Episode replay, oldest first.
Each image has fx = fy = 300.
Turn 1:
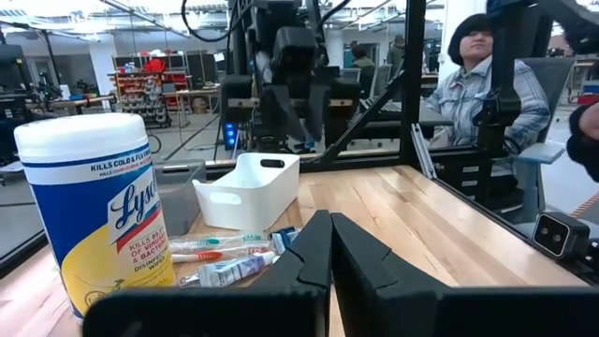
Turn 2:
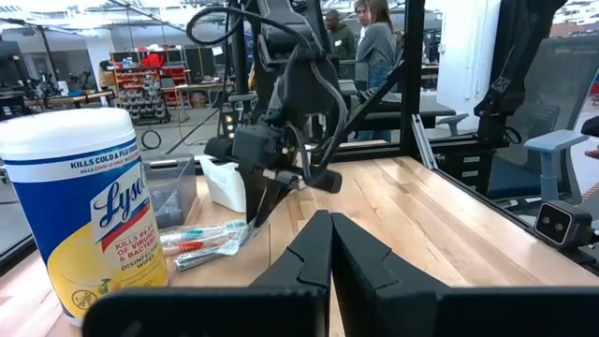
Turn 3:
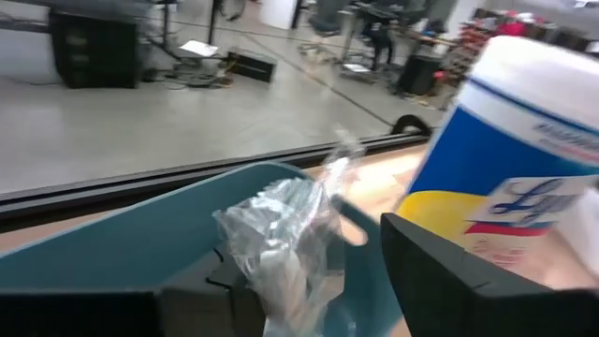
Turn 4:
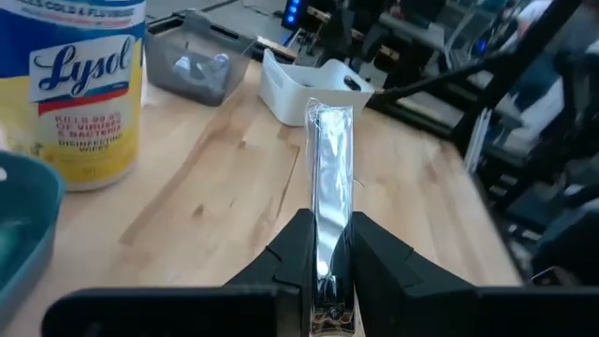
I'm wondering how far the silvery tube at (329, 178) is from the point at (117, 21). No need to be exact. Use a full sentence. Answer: The Euclidean distance from the point at (117, 21) to the silvery tube at (329, 178) measures 23 centimetres.
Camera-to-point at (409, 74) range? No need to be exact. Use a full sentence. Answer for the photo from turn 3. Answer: The point at (409, 74) appears at a camera distance of 393 centimetres.
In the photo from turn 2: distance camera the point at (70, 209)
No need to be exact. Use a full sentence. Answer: The point at (70, 209) lies at roughly 24 centimetres from the camera.
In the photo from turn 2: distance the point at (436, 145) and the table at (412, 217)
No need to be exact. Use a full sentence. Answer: The distance from the point at (436, 145) to the table at (412, 217) is 36 centimetres.
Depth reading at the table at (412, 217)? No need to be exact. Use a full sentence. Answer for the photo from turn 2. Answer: From the lens, the table at (412, 217) is about 49 centimetres away.
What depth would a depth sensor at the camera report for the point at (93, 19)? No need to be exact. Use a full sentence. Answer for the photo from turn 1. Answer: The point at (93, 19) has a depth from the camera of 382 centimetres.
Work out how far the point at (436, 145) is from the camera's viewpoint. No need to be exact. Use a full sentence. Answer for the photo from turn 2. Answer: The depth at the point at (436, 145) is 77 centimetres.
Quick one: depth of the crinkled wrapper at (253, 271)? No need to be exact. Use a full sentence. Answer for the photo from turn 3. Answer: Relative to the camera, the crinkled wrapper at (253, 271) sits at a depth of 7 centimetres.
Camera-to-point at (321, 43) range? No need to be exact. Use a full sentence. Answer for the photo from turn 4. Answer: The camera sees the point at (321, 43) at a depth of 50 centimetres.
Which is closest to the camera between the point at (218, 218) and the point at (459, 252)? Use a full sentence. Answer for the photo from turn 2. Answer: Of the two, the point at (218, 218) and the point at (459, 252), the one nearest the camera is the point at (459, 252).
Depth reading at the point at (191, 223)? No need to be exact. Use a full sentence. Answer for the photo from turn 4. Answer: The range from the camera to the point at (191, 223) is 33 centimetres.
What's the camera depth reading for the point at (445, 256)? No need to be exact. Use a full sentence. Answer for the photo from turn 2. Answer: The point at (445, 256) is at a depth of 39 centimetres.
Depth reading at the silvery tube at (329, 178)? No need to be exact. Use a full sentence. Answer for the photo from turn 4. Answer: The camera's distance to the silvery tube at (329, 178) comes out to 10 centimetres.
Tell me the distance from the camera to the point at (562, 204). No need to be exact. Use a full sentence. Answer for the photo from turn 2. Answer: Looking through the camera, the point at (562, 204) is about 39 centimetres away.
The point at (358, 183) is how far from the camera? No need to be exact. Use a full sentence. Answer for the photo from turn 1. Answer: The camera's distance to the point at (358, 183) comes out to 61 centimetres.
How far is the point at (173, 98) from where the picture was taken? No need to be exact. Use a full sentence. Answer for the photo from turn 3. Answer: The point at (173, 98) sits 242 centimetres from the camera.
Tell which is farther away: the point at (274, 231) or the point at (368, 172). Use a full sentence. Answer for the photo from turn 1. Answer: When the point at (274, 231) and the point at (368, 172) are compared by camera distance, the farther is the point at (368, 172).
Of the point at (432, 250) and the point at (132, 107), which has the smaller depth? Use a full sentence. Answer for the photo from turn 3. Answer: Depth-wise, of the point at (432, 250) and the point at (132, 107), the nearer is the point at (432, 250).
